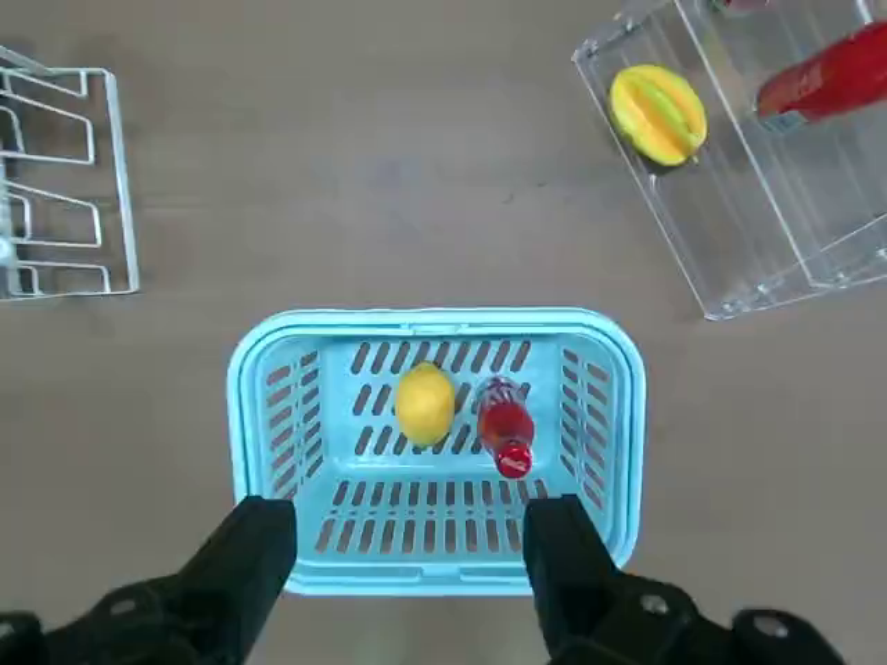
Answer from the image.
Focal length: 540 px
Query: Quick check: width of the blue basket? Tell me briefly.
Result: Maybe 23.1 centimeters.
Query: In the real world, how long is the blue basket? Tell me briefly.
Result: Probably 32.4 centimeters.
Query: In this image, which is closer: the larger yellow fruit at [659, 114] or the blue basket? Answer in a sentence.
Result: It looks like the blue basket is nearer.
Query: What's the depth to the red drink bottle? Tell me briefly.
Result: Maybe 45.7 centimeters.
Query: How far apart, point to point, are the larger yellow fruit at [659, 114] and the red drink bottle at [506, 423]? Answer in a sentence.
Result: That's roughly 31.4 centimeters.
